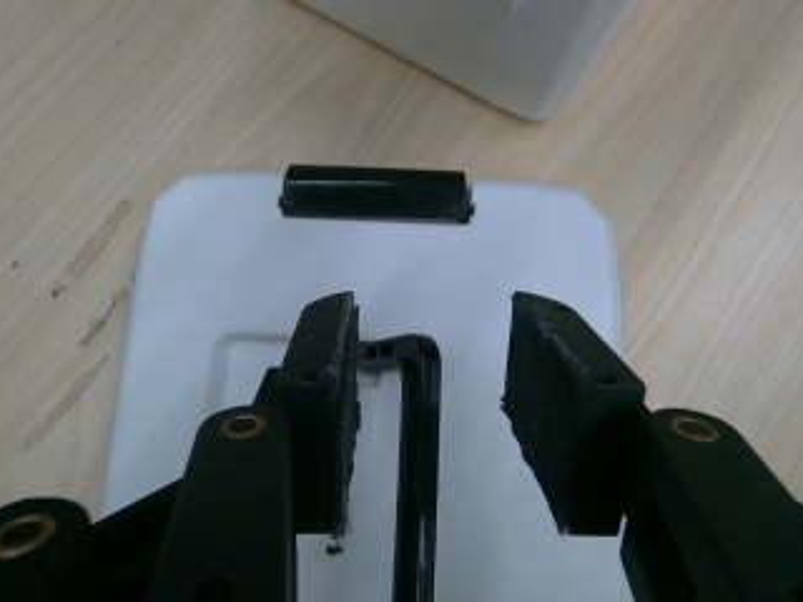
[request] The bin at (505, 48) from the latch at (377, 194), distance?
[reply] 6.9 centimetres.
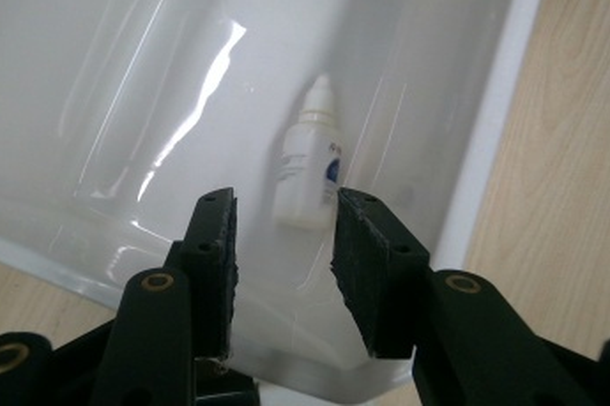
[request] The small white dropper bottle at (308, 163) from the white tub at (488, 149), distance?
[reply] 12.0 centimetres.
